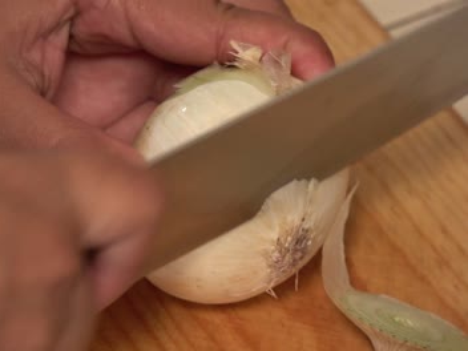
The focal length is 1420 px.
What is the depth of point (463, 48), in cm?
49.4
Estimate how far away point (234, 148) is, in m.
0.440
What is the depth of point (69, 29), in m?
0.532
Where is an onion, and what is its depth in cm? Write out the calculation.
Pixel: (277, 216)
Opposite edges: (232, 43), (255, 293)
Apparent size = sqrt((255 - 232)^2 + (293 - 43)^2) = 251 px
True size ≈ 8.5 cm
Depth = focal length * true size / apparent size = 1420 * 8.5 / 251 = 48.1 cm
